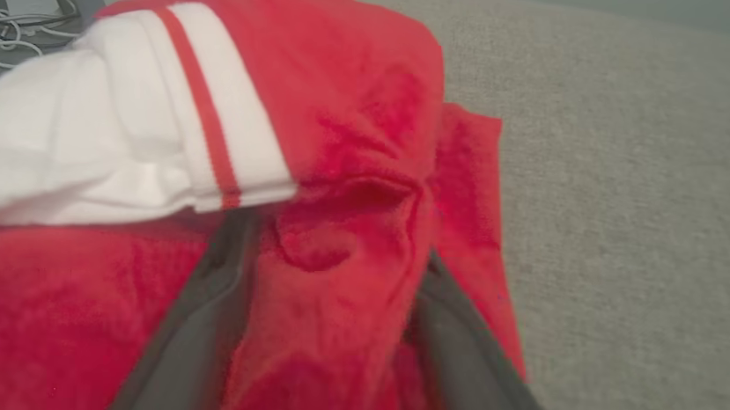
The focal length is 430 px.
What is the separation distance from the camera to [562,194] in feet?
0.502

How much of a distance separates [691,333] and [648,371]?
20 millimetres

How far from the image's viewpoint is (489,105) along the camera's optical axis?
181 mm

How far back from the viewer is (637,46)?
8.77 inches

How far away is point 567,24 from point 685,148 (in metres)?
0.096

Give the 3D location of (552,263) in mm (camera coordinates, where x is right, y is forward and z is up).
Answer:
(57, 136, -18)

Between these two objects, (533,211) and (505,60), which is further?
(505,60)

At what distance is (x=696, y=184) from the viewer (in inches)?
6.32

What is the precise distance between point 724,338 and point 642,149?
74mm

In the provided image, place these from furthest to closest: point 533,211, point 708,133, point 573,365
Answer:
1. point 708,133
2. point 533,211
3. point 573,365

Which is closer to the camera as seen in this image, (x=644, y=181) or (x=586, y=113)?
(x=644, y=181)

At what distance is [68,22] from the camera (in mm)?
813

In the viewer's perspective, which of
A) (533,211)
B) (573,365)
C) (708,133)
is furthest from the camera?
(708,133)

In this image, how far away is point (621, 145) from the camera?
6.70 inches

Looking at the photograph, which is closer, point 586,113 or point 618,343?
point 618,343

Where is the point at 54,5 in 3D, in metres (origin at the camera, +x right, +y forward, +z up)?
(-0.646, 0.816, 0.416)

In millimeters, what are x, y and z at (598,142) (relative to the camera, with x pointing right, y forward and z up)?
(89, 171, 24)

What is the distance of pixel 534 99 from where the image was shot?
185 millimetres

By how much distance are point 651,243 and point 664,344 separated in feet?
0.111

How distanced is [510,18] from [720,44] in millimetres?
112

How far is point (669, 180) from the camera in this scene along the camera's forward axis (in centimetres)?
16.1

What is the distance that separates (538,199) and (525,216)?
0.033 ft

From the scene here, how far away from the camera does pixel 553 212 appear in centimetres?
14.8
